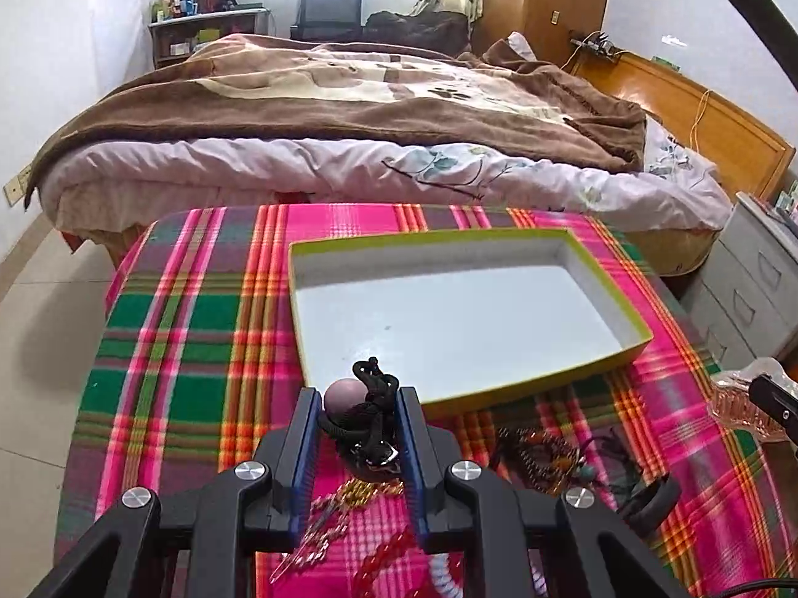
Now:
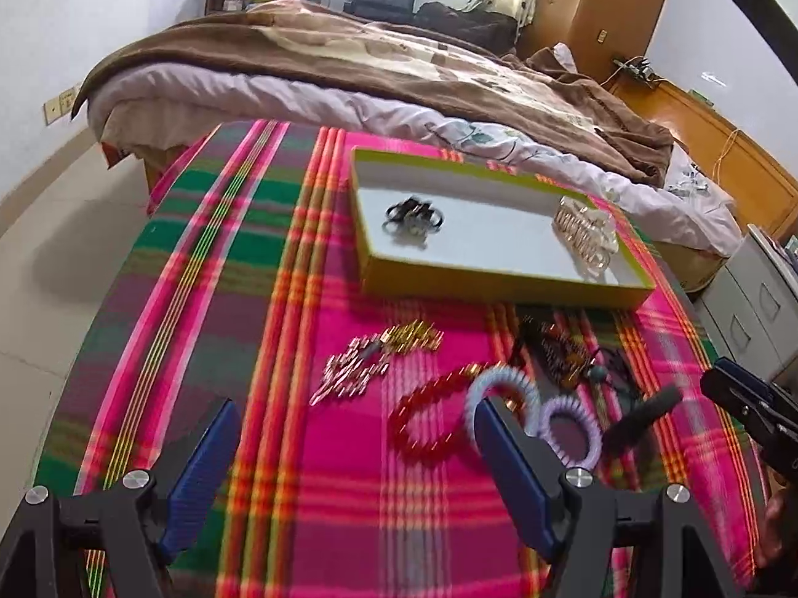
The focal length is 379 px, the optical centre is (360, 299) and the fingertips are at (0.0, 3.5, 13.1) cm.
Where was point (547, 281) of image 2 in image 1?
[530, 382]
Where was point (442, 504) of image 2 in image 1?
out of view
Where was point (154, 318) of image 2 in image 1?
[110, 499]
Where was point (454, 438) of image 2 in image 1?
[422, 591]
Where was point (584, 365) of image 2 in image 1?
[572, 465]
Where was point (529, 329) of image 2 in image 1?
[508, 443]
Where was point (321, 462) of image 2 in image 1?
out of view
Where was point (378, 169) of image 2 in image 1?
[324, 261]
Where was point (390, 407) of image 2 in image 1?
[354, 567]
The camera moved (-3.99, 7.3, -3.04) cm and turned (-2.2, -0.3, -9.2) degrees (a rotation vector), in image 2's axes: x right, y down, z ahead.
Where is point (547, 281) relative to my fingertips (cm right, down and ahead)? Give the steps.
Match in image 1: (530, 382)
Lens distortion: too large to triangulate
Estimated depth ~ 24.7 cm
Right of the camera ~ 13.4 cm
Down from the camera ~ -1.3 cm
Offset = (right, down, depth) - fingertips = (13.4, -1.3, 24.7) - (0.0, 3.5, 13.1) = (13.4, -4.8, 11.6) cm
Would closing now pinch that exact spot? no
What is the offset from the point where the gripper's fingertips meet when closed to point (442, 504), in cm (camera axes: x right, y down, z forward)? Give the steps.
Match in image 1: out of view, so can't triangulate
Estimated depth ~ 16.2 cm
Right of the camera ~ 4.0 cm
Down from the camera ~ 10.0 cm
Offset = (right, down, depth) - fingertips = (4.0, 10.0, 16.2) - (0.0, 3.5, 13.1) = (4.0, 6.5, 3.1) cm
Would closing now pinch that exact spot? no
